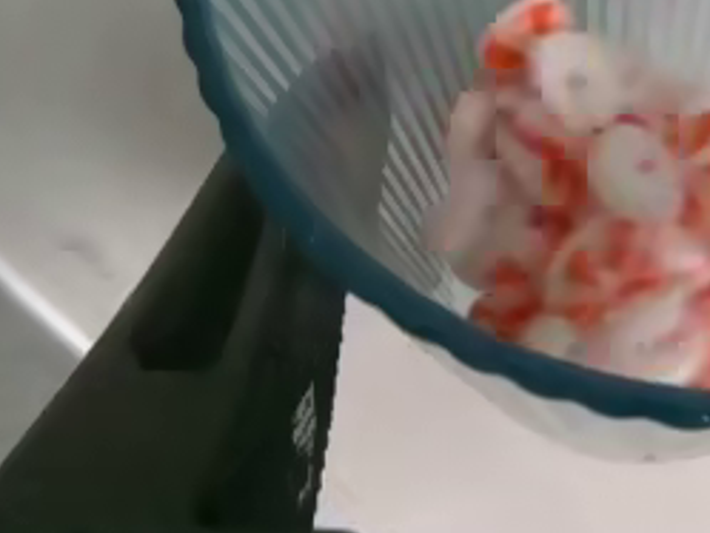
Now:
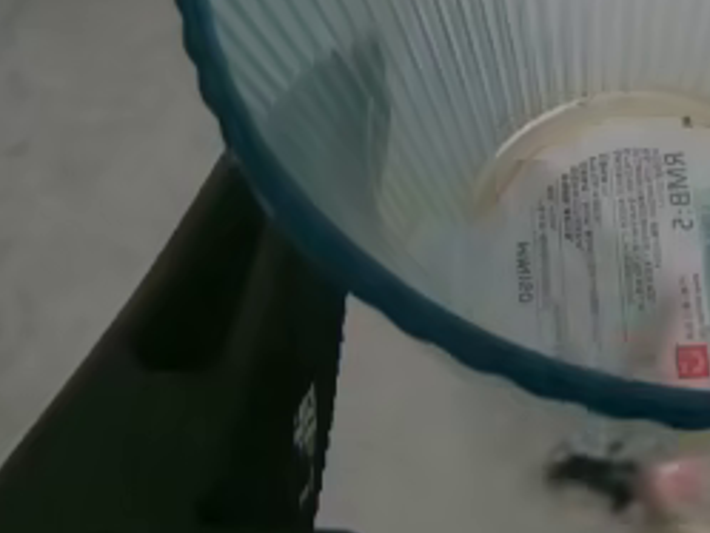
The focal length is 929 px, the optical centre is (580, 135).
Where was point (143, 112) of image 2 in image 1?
out of view
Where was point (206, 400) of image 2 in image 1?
on the gripper
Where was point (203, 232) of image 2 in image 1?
on the gripper
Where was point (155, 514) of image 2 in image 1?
on the gripper
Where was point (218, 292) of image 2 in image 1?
on the gripper
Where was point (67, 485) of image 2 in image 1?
on the gripper
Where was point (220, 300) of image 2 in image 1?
on the gripper
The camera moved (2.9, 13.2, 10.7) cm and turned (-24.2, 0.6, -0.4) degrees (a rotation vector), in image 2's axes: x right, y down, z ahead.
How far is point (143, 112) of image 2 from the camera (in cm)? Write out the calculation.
Same point in image 1: out of view, so can't triangulate
Depth ≈ 34.4 cm
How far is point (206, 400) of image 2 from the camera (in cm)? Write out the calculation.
Same point in image 1: it moves with the camera, so can't triangulate
Depth ≈ 7.5 cm
